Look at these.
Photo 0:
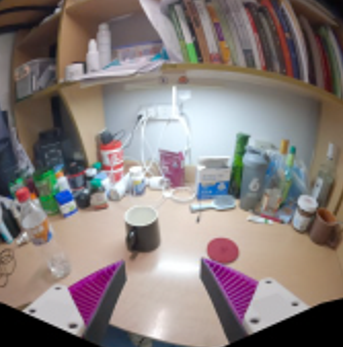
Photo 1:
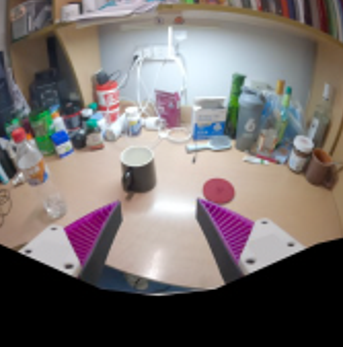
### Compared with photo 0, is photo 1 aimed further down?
Yes.

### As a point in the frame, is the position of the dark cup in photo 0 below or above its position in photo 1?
Below.

